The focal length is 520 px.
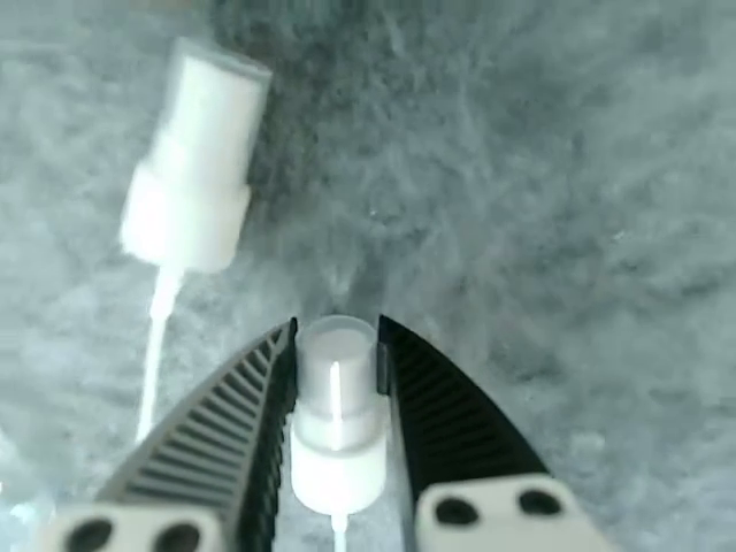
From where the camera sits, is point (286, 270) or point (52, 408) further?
point (52, 408)

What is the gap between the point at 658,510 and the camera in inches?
7.23

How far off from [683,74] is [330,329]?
9.9 centimetres

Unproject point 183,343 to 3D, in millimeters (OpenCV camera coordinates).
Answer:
(-52, 18, 148)

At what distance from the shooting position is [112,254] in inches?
5.35

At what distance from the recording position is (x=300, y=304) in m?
0.14

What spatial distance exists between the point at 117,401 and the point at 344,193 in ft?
0.32

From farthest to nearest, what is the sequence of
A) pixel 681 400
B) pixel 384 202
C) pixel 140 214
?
pixel 681 400, pixel 384 202, pixel 140 214

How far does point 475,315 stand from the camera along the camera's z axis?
14.2 cm

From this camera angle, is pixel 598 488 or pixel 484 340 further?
pixel 598 488

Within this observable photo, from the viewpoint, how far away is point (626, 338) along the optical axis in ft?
0.48

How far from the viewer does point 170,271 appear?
137 millimetres

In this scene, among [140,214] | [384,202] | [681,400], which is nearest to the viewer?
[140,214]

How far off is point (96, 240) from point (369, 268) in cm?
7.1

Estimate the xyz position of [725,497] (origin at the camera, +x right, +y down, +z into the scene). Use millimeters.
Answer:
(128, 78, 183)

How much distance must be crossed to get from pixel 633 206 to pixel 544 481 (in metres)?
0.08

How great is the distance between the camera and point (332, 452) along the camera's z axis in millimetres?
128

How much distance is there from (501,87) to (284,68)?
1.89 inches

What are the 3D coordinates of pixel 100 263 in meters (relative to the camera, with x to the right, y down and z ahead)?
(-0.070, -0.004, 0.137)

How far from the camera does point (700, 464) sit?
0.17 meters

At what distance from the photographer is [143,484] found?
7.9cm

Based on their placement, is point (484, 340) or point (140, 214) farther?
point (484, 340)

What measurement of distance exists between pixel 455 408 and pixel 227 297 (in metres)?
0.07
